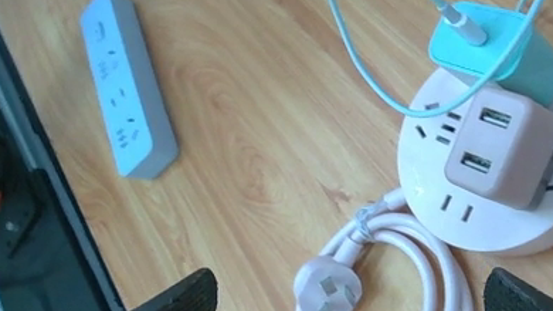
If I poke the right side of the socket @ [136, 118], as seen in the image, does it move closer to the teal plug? no
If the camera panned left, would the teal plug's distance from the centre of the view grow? yes
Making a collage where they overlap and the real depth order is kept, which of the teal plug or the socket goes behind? the socket
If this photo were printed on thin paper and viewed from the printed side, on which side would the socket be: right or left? left
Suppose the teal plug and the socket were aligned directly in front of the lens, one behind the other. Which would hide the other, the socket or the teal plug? the teal plug
